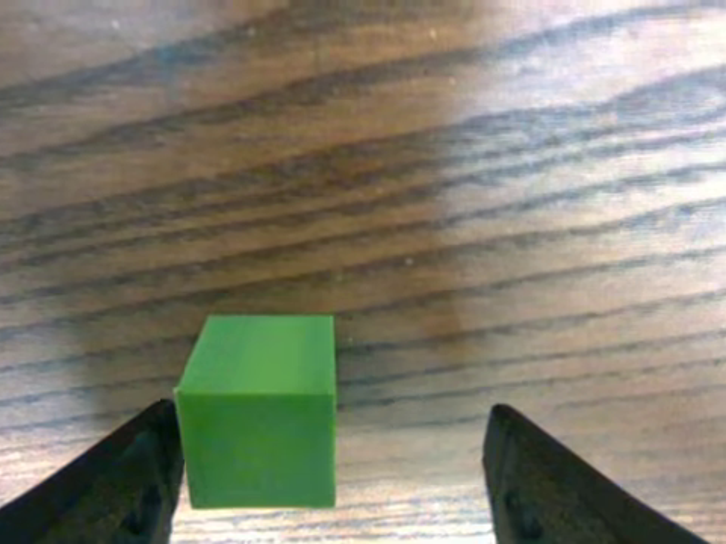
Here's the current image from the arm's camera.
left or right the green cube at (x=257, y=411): Left.
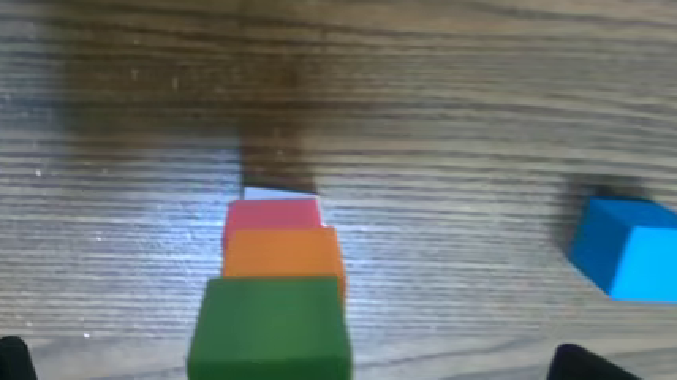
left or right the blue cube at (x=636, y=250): Right.
